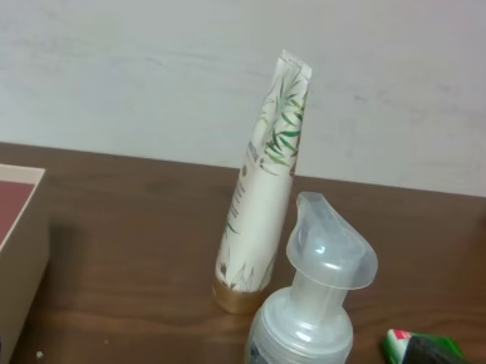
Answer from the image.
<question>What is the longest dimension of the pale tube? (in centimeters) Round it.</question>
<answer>Approx. 21cm</answer>
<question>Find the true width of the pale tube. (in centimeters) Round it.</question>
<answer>Approx. 4cm</answer>
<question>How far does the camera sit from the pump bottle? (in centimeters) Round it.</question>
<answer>Approx. 17cm</answer>
